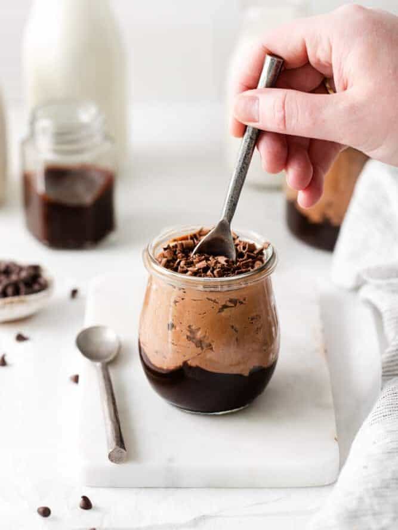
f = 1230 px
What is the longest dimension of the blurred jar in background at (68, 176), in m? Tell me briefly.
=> Best guess, 0.099 meters.
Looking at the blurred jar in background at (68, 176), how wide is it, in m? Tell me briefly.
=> 0.061 meters
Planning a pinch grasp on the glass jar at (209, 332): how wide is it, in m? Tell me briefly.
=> Looks like 0.070 meters.
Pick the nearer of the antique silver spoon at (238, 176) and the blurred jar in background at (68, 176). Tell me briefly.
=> The antique silver spoon is nearer.
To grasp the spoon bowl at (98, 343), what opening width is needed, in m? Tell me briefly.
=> Looks like 0.025 meters.
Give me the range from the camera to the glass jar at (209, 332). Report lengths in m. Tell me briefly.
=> Somewhere near 0.605 meters.
